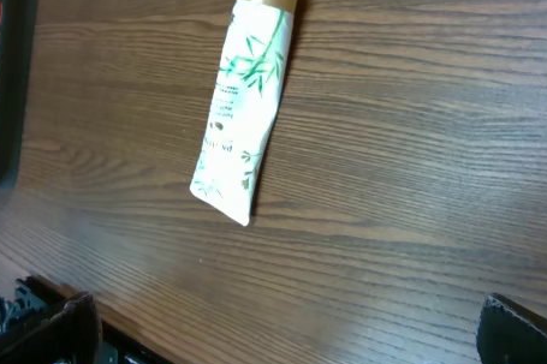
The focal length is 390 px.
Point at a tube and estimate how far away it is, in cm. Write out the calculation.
Position in the image: (255, 52)
Opposite edges: (216, 87), (278, 102)
Span in pixels = sqrt((278 - 216)^2 + (102 - 87)^2) = 64 px
Actual span ≈ 5.4 cm
Distance from the camera = focal length * actual span / span in pixels = 390 * 5.4 / 64 = 32.9 cm
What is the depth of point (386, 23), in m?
0.297
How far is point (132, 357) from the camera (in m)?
0.424
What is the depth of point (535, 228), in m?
0.248
